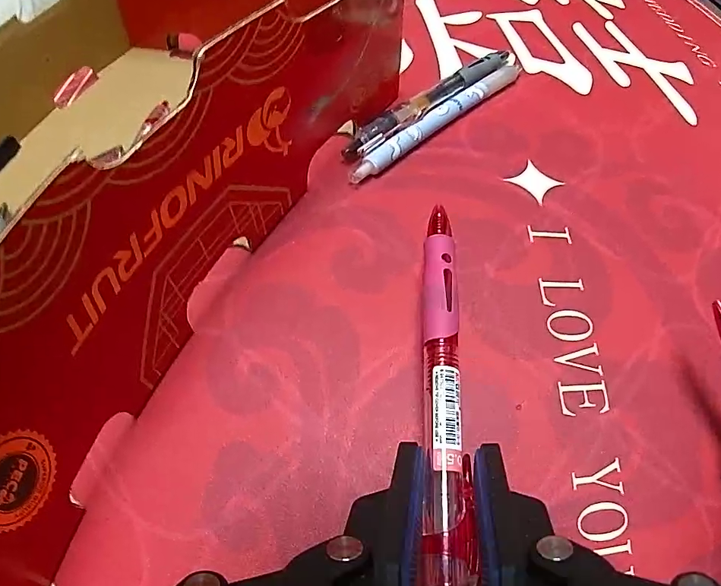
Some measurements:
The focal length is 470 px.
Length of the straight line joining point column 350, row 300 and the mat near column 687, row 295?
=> 14.0cm
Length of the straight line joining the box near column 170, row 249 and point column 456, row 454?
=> 10.4cm
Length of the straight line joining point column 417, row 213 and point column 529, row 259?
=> 5.0cm
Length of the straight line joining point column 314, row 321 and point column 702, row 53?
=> 41.7cm
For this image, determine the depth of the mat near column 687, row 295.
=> 16.2cm
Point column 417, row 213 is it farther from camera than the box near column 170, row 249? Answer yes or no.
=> yes
